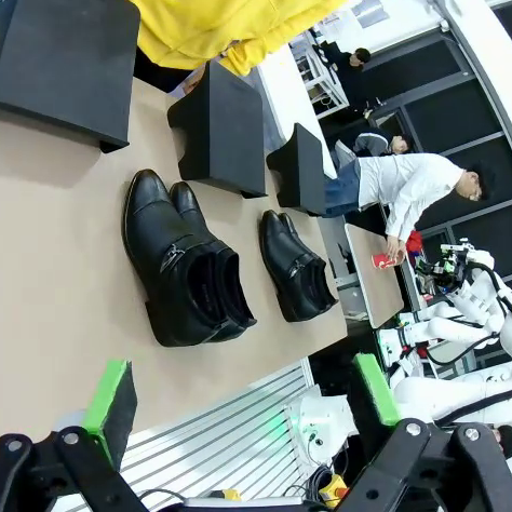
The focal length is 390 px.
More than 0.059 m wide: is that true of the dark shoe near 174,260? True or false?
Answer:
True.
